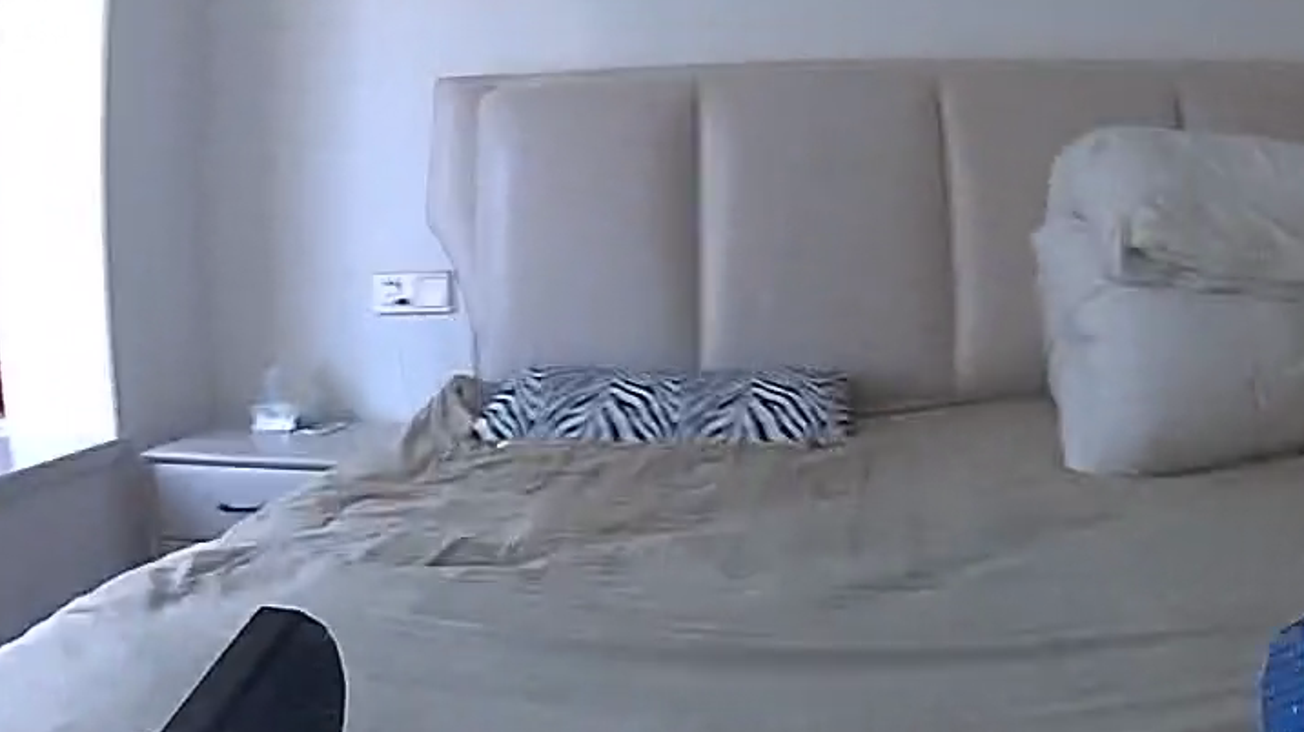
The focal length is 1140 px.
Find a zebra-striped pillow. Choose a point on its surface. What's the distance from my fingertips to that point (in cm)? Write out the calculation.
Where the fingertips would meet: pixel (824, 621), depth: about 12.9 cm
Zebra-striped pillow: pixel (554, 403), depth: about 203.1 cm
Ahead = object depth - fingertip depth = 203.1 - 12.9 = 190.2 cm
Right of the fingertips: about -47.6 cm
Down from the fingertips: about 13.6 cm
Total distance = sqrt(ahead^2 + right^2 + down^2) = sqrt(190.2^2 + (-47.6)^2 + 13.6^2) = 196.5 cm
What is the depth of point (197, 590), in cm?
105.8
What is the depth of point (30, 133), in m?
2.050
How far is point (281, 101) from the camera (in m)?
2.399
